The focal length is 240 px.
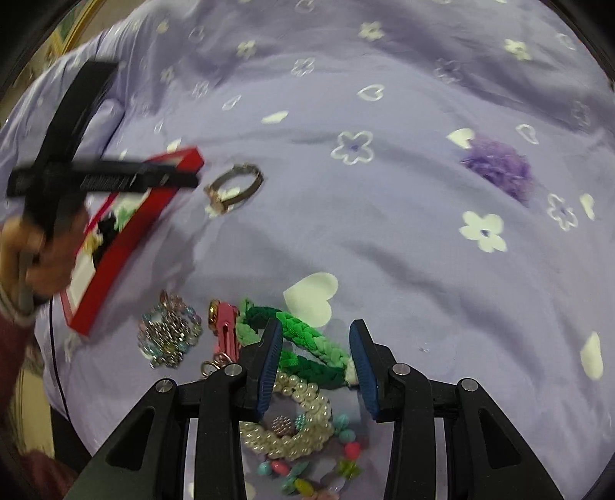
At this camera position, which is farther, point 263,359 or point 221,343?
point 221,343

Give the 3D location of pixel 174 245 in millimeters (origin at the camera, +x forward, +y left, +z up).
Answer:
(212, 141, 19)

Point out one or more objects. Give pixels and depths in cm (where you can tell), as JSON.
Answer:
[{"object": "green braided band", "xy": [306, 343]}, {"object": "pearl bracelet", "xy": [296, 419]}, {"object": "pink clip", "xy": [225, 331], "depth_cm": 14.9}]

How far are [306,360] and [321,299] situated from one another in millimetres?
43

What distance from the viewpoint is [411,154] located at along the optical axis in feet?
0.62

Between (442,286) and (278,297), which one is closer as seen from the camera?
(442,286)

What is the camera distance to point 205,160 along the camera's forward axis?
28.4cm

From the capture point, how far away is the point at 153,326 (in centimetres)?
16.5

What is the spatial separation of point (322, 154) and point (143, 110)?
629 mm

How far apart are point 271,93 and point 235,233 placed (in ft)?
0.91

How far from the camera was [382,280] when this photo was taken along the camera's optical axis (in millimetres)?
150

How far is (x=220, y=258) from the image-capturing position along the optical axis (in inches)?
7.43

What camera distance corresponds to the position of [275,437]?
0.333 ft

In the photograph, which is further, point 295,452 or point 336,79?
point 336,79

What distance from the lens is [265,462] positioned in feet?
0.32

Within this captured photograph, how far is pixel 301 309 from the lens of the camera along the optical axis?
15.3 centimetres

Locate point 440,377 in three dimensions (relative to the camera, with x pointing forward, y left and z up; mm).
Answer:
(110, -73, -65)

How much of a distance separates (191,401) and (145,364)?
133mm
